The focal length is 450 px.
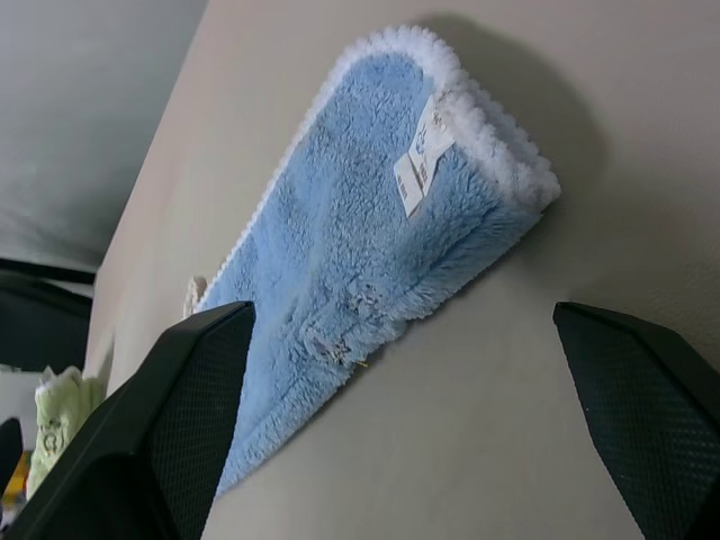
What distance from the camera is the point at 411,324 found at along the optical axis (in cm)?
13.4

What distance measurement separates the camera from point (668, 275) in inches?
3.37

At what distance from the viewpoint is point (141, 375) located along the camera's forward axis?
6.5 cm

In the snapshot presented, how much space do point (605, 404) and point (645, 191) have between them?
0.04 m

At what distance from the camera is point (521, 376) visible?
10.4 cm

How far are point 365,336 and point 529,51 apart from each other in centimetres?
9.1

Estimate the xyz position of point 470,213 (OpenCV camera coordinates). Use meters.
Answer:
(0.026, -0.013, 0.099)

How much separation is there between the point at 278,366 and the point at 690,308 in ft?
0.44

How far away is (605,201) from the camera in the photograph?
93mm

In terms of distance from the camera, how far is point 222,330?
8.0 centimetres

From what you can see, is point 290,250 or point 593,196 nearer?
point 593,196

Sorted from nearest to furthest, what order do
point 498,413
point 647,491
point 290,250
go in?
point 647,491
point 498,413
point 290,250

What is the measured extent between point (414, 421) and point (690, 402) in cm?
7.9

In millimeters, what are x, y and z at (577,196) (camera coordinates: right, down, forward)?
(49, -16, 97)

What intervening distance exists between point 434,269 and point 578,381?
0.138ft

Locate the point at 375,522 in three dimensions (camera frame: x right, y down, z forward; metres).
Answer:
(0.007, 0.079, 0.138)

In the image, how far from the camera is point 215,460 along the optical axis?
0.08 meters

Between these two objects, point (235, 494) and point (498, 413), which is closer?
point (498, 413)

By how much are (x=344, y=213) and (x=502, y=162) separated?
0.215ft

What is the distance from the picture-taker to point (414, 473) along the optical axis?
0.421ft

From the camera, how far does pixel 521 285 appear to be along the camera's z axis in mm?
105

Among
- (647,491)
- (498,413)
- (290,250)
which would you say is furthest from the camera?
(290,250)
